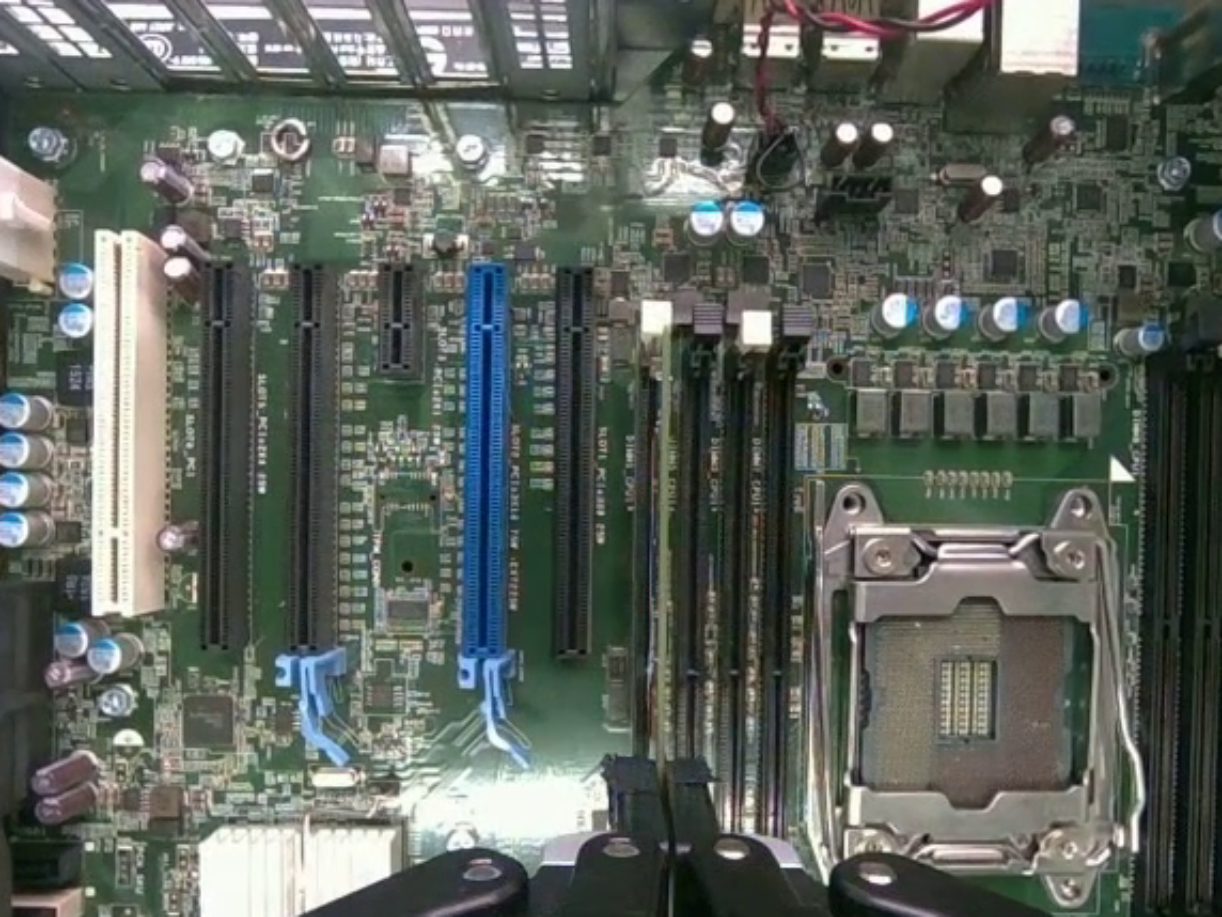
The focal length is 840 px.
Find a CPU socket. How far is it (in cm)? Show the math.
Location: (970, 736)
Opposite edges: (808, 691), (1124, 698)
Size in the image = √((1124 − 808)² + (698 − 691)²) = 316 px
Physical size ≈ 7.8 cm
Depth = focal length × physical size / size in the image = 840 × 7.8 / 316 = 20.7 cm
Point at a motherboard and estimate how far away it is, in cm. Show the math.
Location: (486, 449)
Opposite edges: (10, 550), (1149, 502)
Size in the image = √((1149 − 10)² + (550 − 502)²) = 1140 px
Physical size ≈ 27.6 cm
Depth = focal length × physical size / size in the image = 840 × 27.6 / 1140 = 20.3 cm
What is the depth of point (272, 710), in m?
0.20
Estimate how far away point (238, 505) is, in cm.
19.8
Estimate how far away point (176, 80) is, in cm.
19.5
